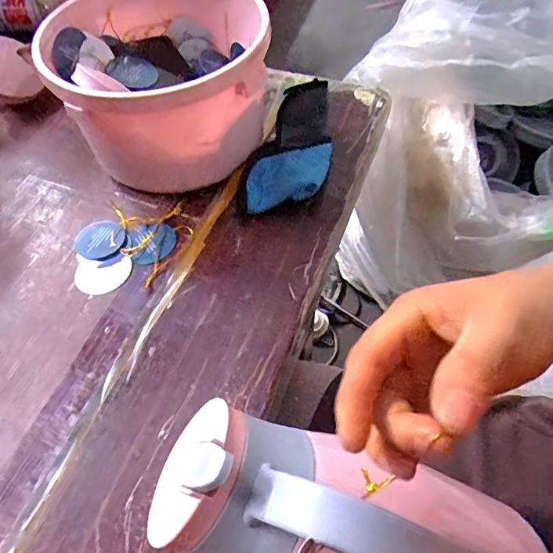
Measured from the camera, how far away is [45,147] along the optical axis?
1.775 ft

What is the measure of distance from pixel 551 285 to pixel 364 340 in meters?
0.10

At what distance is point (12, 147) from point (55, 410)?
1.133 feet

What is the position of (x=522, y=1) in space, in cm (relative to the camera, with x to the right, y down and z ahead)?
(28.6, -31.8, 53.3)

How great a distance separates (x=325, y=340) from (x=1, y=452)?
861 mm

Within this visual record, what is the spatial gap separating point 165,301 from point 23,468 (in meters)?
0.17

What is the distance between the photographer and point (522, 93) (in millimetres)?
589

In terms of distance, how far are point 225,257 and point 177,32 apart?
29.2cm

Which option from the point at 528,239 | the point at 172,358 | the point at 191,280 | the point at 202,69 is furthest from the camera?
the point at 528,239

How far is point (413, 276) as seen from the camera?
635 mm

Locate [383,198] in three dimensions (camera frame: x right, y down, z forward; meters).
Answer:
(0.154, -0.112, 0.662)

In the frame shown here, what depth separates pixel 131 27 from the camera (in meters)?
0.54

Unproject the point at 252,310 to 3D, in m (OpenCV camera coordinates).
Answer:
(-0.022, 0.031, 0.420)

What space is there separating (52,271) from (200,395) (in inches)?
7.88

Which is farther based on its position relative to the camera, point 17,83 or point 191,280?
point 17,83

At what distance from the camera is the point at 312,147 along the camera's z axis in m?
0.49

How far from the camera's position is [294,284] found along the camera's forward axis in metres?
0.43

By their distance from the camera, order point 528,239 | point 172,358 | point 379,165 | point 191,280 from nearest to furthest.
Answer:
point 172,358 < point 191,280 < point 528,239 < point 379,165

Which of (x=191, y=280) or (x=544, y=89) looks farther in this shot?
(x=544, y=89)

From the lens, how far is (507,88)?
0.58m

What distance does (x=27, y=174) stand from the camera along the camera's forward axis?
52.2cm

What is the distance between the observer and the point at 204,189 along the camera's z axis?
1.662ft

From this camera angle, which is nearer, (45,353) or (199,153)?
(45,353)
